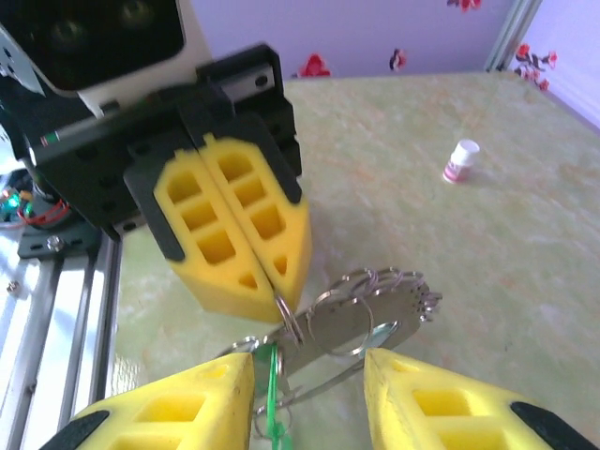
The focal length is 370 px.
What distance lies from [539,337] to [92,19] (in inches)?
15.54

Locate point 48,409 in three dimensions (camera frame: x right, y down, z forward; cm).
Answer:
(-18.7, 13.5, 26.6)

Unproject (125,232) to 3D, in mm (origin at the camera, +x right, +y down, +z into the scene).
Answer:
(-82, 3, 169)

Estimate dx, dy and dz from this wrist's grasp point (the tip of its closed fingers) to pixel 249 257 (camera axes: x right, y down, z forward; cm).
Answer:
(-1.9, -2.6, 2.5)

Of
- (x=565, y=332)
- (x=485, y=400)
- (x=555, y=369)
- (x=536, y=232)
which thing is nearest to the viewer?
(x=485, y=400)

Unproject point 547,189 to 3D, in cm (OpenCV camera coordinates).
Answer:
(32.3, -4.7, 47.7)

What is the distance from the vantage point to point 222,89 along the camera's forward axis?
0.15m

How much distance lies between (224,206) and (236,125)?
1.26 inches

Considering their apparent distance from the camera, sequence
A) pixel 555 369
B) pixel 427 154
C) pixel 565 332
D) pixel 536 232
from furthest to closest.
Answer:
pixel 427 154
pixel 536 232
pixel 565 332
pixel 555 369

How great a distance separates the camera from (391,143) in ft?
1.70

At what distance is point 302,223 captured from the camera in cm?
12.3

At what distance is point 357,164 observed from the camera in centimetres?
48.1

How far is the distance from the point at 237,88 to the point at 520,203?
1.403ft

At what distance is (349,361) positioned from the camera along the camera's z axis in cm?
30.4

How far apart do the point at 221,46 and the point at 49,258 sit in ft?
1.52

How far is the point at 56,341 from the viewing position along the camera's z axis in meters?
0.30

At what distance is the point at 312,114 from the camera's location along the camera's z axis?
55.4 centimetres

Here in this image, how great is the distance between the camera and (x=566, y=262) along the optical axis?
0.40 metres

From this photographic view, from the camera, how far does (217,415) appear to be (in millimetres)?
63

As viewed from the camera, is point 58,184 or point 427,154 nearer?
point 58,184

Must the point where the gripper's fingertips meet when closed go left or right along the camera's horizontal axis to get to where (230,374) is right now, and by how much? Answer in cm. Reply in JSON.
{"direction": "left", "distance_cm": 1.7}

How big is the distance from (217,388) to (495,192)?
479 millimetres

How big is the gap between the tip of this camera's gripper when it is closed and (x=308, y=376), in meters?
0.22

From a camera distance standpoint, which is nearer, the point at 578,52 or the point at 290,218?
the point at 290,218

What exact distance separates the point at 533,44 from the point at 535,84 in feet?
0.25

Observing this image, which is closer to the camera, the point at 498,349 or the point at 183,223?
the point at 183,223

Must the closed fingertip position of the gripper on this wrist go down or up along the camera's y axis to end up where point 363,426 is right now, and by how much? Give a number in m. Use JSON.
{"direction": "down", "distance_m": 0.114}
